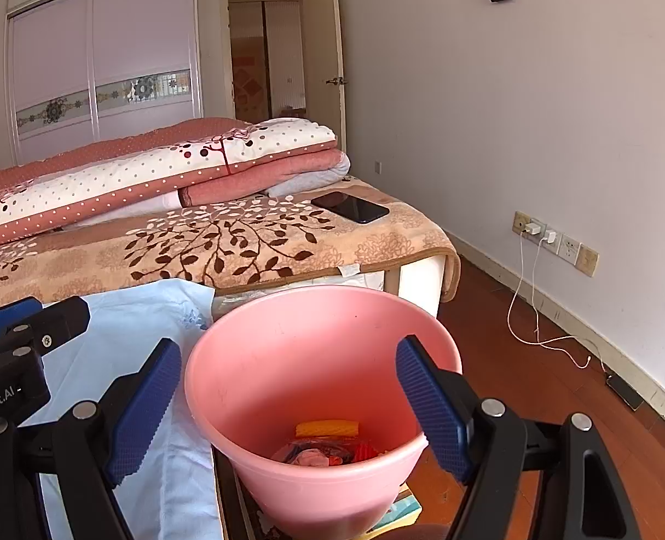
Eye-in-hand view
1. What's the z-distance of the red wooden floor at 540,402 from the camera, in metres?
around 0.77 m
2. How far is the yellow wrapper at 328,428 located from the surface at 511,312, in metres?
around 1.02 m
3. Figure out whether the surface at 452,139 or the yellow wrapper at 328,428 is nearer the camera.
the yellow wrapper at 328,428
